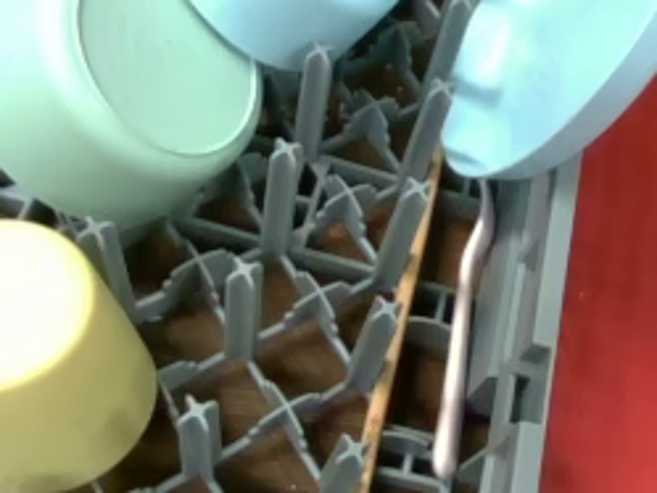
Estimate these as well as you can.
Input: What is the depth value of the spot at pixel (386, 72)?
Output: 45.6 cm
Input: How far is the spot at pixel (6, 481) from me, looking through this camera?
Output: 30.0 cm
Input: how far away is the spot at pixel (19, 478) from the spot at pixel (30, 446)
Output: 2.0 cm
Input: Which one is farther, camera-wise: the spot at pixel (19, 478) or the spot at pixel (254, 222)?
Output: the spot at pixel (254, 222)
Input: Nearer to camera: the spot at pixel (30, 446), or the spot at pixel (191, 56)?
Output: the spot at pixel (30, 446)
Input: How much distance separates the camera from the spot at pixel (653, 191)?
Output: 45.1 cm
